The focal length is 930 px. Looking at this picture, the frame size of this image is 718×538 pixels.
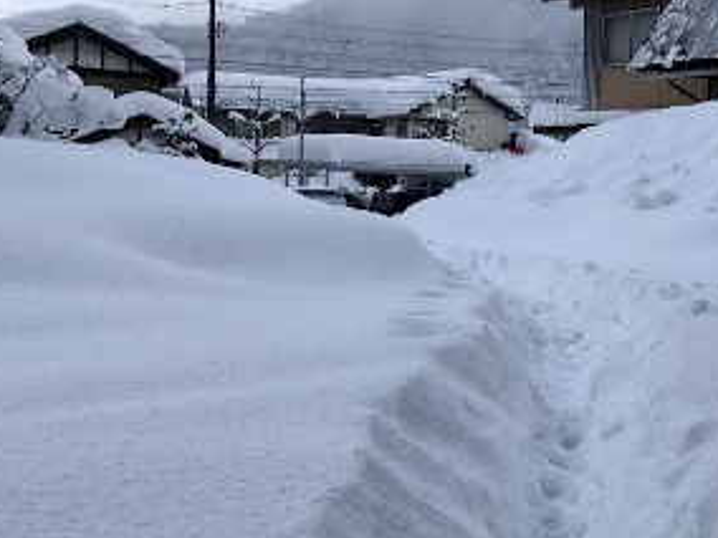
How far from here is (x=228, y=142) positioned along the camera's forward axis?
2526 cm

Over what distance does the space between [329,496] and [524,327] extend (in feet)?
15.3

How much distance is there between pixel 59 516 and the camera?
7.42 feet

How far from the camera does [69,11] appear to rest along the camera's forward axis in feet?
93.4

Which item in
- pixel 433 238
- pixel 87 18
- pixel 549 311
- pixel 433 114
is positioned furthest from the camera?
pixel 433 114

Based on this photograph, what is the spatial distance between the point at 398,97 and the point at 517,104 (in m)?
7.08

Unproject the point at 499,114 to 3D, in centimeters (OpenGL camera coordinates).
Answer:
(727, 799, -4698)

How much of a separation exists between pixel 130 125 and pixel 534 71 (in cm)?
4815

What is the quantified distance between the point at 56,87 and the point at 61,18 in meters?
15.2

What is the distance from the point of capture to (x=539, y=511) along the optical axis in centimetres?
364

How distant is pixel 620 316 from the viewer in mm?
6586

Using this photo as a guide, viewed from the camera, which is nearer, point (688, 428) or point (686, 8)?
point (688, 428)

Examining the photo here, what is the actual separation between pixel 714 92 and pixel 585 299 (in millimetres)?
9626

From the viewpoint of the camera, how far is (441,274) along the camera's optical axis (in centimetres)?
736

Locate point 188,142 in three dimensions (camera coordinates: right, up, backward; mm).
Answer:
(-3834, 2900, -21338)

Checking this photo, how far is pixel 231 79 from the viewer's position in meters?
46.2

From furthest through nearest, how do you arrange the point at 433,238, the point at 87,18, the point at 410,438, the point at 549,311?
the point at 87,18 → the point at 433,238 → the point at 549,311 → the point at 410,438

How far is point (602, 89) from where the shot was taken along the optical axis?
18.0m

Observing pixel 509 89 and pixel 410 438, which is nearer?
pixel 410 438

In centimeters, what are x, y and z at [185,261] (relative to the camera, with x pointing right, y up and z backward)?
(-107, 6, -594)

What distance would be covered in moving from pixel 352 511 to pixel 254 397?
0.92 meters

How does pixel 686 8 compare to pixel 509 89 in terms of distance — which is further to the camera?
pixel 509 89

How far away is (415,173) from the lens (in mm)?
38133
